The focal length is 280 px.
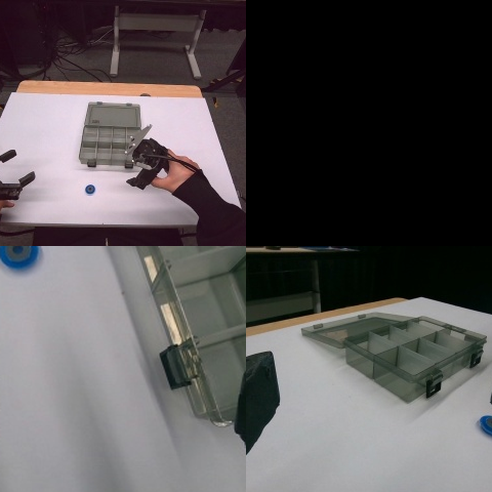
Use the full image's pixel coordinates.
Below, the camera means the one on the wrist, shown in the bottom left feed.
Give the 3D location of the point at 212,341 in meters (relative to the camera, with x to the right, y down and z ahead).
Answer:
(0.059, -0.018, 0.196)

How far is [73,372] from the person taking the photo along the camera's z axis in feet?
0.638

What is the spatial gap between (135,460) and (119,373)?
0.060 m

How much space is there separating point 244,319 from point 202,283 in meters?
0.040

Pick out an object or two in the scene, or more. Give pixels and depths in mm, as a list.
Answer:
- disc [17, 250]: 194 mm

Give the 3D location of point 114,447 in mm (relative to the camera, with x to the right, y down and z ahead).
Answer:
(-7, 53, 191)

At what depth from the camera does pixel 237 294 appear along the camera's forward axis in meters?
0.217

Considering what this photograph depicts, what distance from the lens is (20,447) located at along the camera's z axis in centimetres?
18.2

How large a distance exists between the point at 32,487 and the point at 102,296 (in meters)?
0.141

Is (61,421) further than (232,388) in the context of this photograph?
No

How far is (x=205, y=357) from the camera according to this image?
0.684 ft

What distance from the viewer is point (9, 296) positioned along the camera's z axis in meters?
0.195

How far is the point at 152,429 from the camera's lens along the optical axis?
197mm

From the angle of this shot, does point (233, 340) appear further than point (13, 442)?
Yes

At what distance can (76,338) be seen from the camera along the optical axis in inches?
7.80

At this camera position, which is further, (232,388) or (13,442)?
(232,388)

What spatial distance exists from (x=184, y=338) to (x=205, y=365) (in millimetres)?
47

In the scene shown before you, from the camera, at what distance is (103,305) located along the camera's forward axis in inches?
8.04
